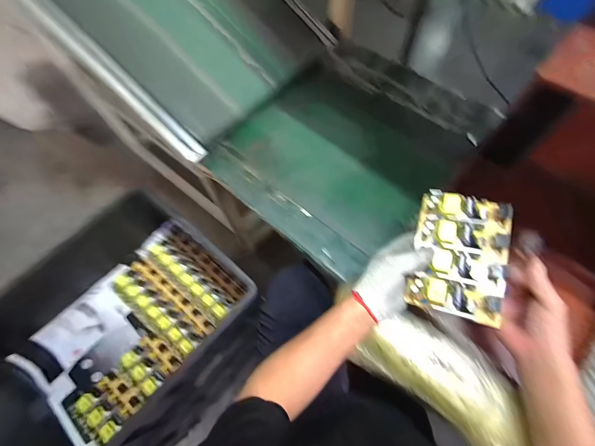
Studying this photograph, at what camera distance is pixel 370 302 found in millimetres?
410

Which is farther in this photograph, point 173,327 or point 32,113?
point 32,113

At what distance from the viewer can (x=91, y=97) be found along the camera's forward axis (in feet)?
4.853

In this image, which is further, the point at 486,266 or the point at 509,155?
the point at 509,155

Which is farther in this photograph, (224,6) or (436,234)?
(224,6)

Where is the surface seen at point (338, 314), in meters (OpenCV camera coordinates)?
(0.062, 0.138, 0.418)

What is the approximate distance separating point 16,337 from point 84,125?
1.786 meters

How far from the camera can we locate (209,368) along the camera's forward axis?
2.455 feet

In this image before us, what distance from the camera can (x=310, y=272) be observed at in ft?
2.078

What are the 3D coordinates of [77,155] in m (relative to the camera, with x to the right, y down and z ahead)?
(-1.551, -0.475, 1.946)

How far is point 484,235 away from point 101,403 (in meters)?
0.961

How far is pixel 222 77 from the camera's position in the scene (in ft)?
2.674

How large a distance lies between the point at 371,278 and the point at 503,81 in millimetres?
1169

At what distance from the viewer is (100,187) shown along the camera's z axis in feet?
6.719

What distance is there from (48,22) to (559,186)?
1.210 meters

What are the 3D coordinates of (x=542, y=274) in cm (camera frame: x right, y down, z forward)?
(36.6, 7.7, 41.2)

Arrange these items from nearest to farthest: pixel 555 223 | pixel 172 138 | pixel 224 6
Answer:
pixel 172 138, pixel 555 223, pixel 224 6

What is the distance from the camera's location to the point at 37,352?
2.510ft

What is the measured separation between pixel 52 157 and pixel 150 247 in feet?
5.429

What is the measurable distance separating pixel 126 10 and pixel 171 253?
0.637 metres

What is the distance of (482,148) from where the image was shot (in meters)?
0.805

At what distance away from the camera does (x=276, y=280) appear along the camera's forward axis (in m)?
0.638

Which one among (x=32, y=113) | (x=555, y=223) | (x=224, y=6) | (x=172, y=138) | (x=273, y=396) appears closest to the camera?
(x=273, y=396)
